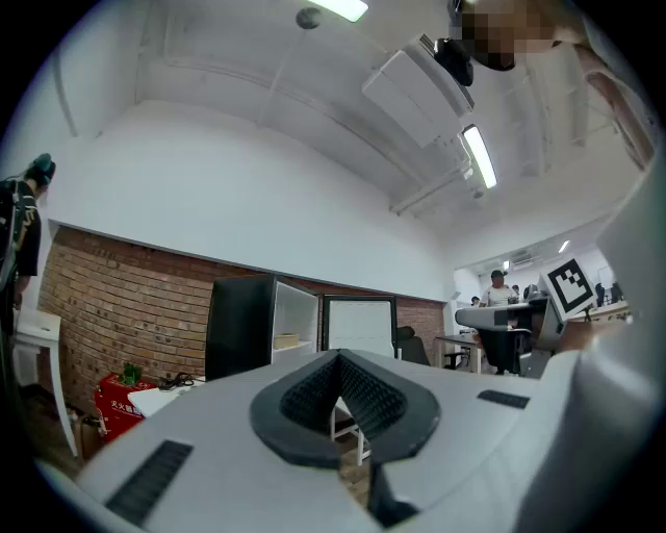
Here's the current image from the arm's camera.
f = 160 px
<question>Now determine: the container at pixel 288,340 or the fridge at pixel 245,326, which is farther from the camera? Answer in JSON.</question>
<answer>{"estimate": "container"}</answer>
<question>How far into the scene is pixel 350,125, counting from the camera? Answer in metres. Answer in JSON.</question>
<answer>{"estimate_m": 1.45}</answer>
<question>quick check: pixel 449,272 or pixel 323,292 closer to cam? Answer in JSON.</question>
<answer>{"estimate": "pixel 323,292"}</answer>
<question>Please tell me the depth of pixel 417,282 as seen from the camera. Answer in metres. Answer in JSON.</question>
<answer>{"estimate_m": 2.31}</answer>
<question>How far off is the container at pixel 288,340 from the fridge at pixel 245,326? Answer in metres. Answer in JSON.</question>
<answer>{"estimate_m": 0.19}</answer>
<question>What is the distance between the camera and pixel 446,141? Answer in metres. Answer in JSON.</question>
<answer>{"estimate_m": 1.52}</answer>
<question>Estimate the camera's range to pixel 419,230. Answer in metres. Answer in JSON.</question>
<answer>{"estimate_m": 2.77}</answer>
